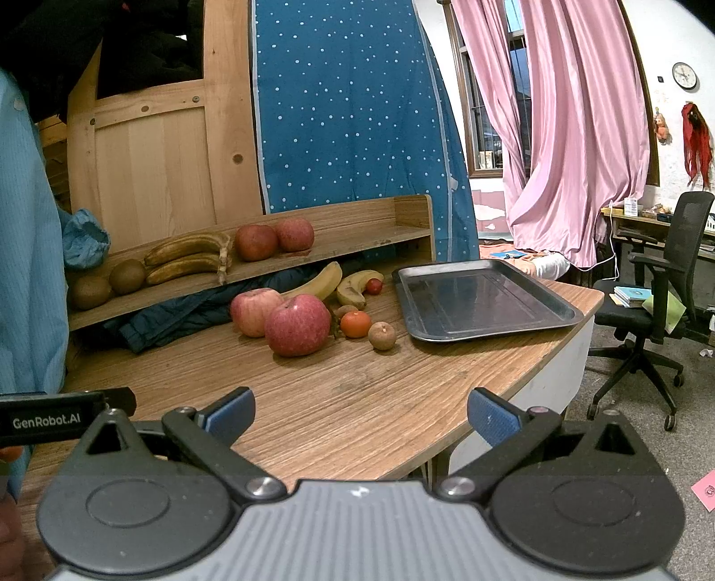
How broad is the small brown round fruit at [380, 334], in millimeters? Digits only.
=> 26
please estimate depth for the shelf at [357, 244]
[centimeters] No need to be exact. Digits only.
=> 56
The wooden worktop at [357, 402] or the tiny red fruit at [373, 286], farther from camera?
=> tiny red fruit
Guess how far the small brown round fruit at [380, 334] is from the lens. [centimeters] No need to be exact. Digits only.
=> 32
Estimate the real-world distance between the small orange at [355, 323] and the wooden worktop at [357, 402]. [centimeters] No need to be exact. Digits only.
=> 12
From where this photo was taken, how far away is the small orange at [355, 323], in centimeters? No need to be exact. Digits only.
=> 35
